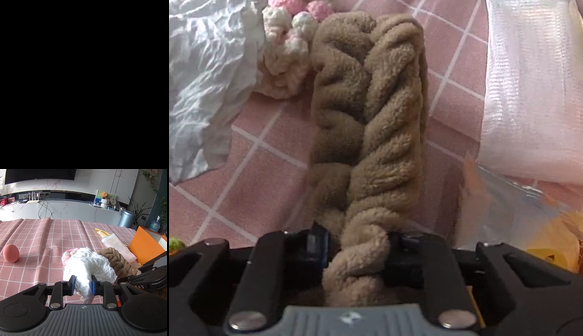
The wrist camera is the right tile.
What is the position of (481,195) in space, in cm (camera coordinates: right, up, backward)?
(5.4, -1.5, -17.7)

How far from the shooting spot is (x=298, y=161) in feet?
0.635

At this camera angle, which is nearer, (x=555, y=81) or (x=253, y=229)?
(x=253, y=229)

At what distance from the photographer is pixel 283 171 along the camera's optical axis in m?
0.191

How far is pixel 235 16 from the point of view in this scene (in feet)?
0.416

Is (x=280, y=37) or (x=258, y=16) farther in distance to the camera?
(x=280, y=37)

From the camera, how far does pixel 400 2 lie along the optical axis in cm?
24.2

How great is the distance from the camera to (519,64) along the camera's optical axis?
213 mm

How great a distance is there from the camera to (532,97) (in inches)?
8.19

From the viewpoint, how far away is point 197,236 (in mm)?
173

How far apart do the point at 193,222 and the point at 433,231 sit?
130 millimetres

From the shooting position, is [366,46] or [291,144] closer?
[366,46]

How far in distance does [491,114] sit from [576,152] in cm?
6.2

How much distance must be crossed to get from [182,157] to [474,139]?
16.3 centimetres

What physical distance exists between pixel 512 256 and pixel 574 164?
0.468 feet

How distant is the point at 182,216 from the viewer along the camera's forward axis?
175 mm

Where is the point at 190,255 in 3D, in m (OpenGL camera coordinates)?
(-0.048, -0.024, -0.083)

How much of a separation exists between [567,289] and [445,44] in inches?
7.87

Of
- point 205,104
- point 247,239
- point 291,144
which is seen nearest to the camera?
point 205,104

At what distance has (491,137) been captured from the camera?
0.684 ft

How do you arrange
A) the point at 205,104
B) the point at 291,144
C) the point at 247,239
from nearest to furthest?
the point at 205,104 < the point at 247,239 < the point at 291,144

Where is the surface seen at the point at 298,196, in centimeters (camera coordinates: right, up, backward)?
(-4.1, -1.6, -18.7)
